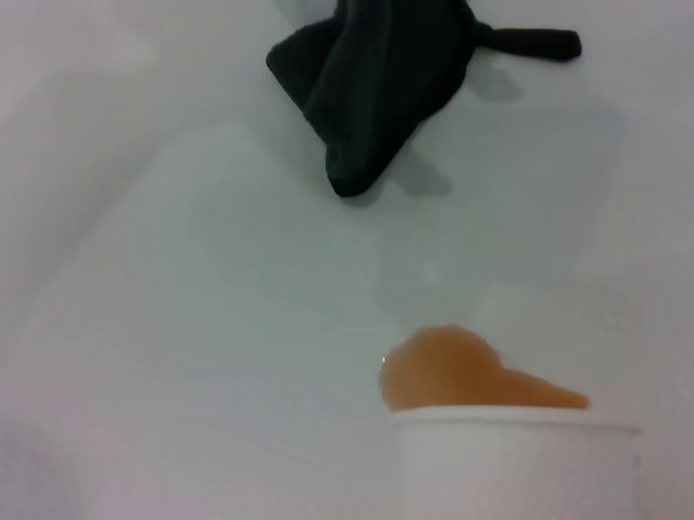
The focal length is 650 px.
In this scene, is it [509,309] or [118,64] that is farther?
[118,64]

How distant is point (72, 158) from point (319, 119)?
0.12 m

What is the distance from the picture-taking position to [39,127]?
300mm

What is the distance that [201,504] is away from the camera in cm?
22.4

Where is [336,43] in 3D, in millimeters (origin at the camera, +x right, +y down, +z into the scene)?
(-7, -90, 273)

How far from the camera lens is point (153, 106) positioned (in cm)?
30.2

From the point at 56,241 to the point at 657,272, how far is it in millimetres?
240

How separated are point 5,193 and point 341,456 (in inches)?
7.24

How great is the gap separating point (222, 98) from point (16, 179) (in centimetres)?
9.6

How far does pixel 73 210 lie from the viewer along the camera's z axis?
0.918 feet

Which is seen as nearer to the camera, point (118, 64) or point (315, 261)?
point (315, 261)

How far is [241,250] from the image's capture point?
267 mm

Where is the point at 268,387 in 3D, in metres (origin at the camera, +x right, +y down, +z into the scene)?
(-0.031, 0.046, 0.241)

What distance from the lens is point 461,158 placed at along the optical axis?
281mm

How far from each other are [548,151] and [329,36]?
0.11 meters

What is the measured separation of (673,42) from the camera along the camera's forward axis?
0.30 metres

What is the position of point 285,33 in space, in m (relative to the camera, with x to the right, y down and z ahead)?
(-0.033, -0.111, 0.318)

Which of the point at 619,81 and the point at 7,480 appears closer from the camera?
the point at 7,480

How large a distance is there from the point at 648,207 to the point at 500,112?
74mm

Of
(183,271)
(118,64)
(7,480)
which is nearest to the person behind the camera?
(7,480)

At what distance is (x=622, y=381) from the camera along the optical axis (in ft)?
0.78

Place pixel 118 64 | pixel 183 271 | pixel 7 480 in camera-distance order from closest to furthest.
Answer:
pixel 7 480 → pixel 183 271 → pixel 118 64

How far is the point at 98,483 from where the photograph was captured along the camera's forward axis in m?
0.23
